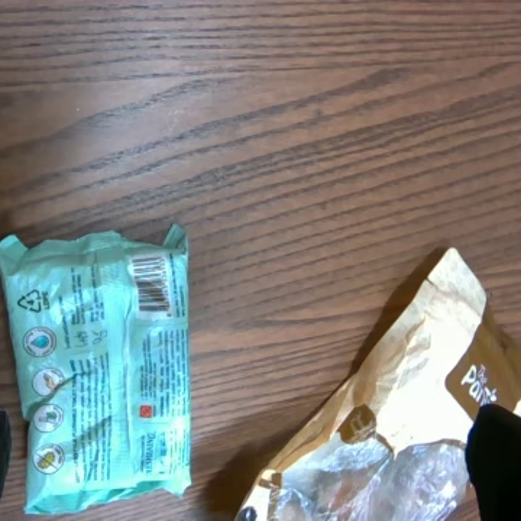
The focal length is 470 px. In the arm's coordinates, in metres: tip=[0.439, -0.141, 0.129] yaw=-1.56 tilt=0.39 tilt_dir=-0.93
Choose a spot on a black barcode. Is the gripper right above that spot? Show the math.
Black barcode: at (149, 265)
Going straight down, the gripper lands at: (140, 283)
Offset right in the image ≈ 0.005 m
Offset up in the image ≈ 0.006 m
Image right, in the arm's axes = (cos(yaw), sin(yaw)) = (cos(-1.56), sin(-1.56)) = (0.011, -1.000)
Image up, in the arm's axes = (-sin(yaw), cos(yaw)) = (1.000, 0.011)
Move = offset right × image right + offset up × image up = 0.005 × (0.011, -1.000) + 0.006 × (1.000, 0.011) = (0.006, -0.005) m
Target = tip + move = (0.439, -0.141) + (0.006, -0.005) = (0.445, -0.146) m
Distance to move = √(0.006² + (-0.005)²) = 0.008 m
Lined up (within 0.02 m)? 0.008 < 0.02, so yes
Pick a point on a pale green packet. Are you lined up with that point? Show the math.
Pale green packet: at (96, 288)
Going straight down, the gripper lands at: (140, 283)
Offset right in the image ≈ -0.018 m
Offset up in the image ≈ -0.001 m
Image right, in the arm's axes = (cos(yaw), sin(yaw)) = (cos(-1.56), sin(-1.56)) = (0.011, -1.000)
Image up, in the arm's axes = (-sin(yaw), cos(yaw)) = (1.000, 0.011)
Move = offset right × image right + offset up × image up = -0.018 × (0.011, -1.000) + (-0.001) × (1.000, 0.011) = (-0.001, 0.018) m
Target = tip + move = (0.439, -0.141) + (-0.001, 0.018) = (0.438, -0.123) m
Distance to move = √((-0.001)² + 0.018²) = 0.018 m
Lined up (within 0.02 m)? 0.018 < 0.02, so yes
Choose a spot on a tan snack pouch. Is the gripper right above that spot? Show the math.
Tan snack pouch: at (372, 465)
Going straight down, the gripper lands at: (140, 283)
Offset right in the image ≈ 0.124 m
Offset up in the image ≈ -0.113 m
Image right, in the arm's axes = (cos(yaw), sin(yaw)) = (cos(-1.56), sin(-1.56)) = (0.011, -1.000)
Image up, in the arm's axes = (-sin(yaw), cos(yaw)) = (1.000, 0.011)
Move = offset right × image right + offset up × image up = 0.124 × (0.011, -1.000) + (-0.113) × (1.000, 0.011) = (-0.112, -0.125) m
Target = tip + move = (0.439, -0.141) + (-0.112, -0.125) = (0.327, -0.266) m
Distance to move = √((-0.112)² + (-0.125)²) = 0.168 m
Lined up (within 0.02 m)? 0.168 ≥ 0.02, so no
